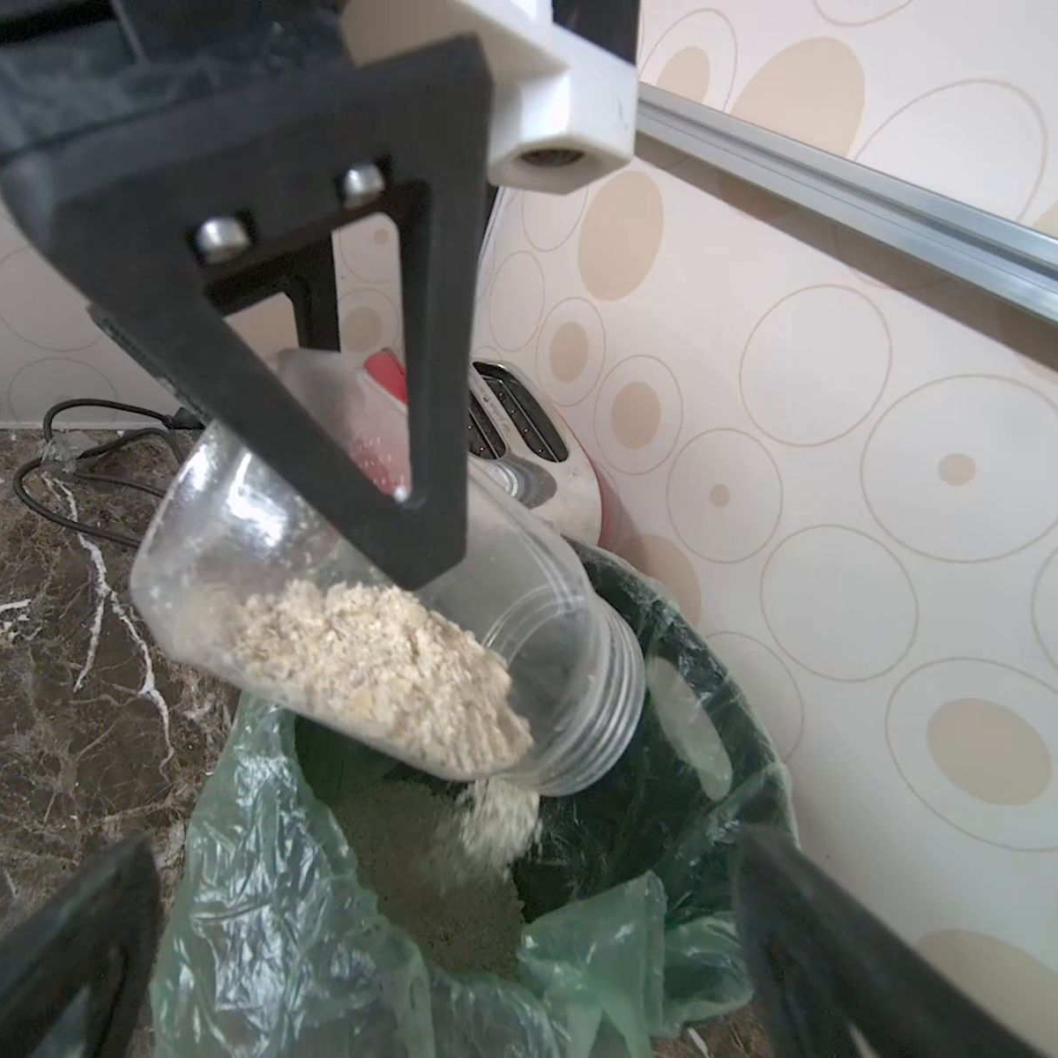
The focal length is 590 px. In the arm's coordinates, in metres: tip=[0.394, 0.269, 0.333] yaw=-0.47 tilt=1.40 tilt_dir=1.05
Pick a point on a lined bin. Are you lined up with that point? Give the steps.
Lined bin: at (690, 805)
Going straight down, the gripper lands at: (349, 1008)
Error right in the picture ≈ 0.150 m
Error up in the picture ≈ 0.095 m
Picture right, in the arm's axes = (cos(yaw), sin(yaw)) = (cos(-0.47), sin(-0.47)) = (0.892, -0.453)
Picture up, in the arm's axes = (-sin(yaw), cos(yaw)) = (0.453, 0.892)
Move = error right · picture right + error up · picture up = 0.150 · (0.892, -0.453) + 0.095 · (0.453, 0.892) = (0.177, 0.017) m
New position = tip + move = (0.394, 0.269) + (0.177, 0.017) = (0.571, 0.286) m
Distance to move = √(0.177² + 0.017²) = 0.178 m
Lined up (within 0.02 m)? 0.178 ≥ 0.02, so no
